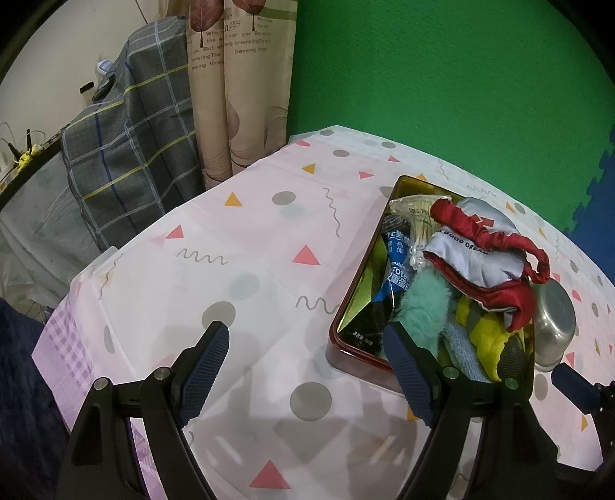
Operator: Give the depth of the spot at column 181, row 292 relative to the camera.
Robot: Close to 215 millimetres.
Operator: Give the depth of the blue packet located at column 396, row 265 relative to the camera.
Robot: Close to 183 millimetres.
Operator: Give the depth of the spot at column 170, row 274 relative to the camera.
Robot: Close to 229 millimetres.
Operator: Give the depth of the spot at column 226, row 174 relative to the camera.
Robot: Close to 469 millimetres.
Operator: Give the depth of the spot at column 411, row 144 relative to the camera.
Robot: Close to 445 millimetres.
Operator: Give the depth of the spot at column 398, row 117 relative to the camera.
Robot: Close to 424 millimetres.
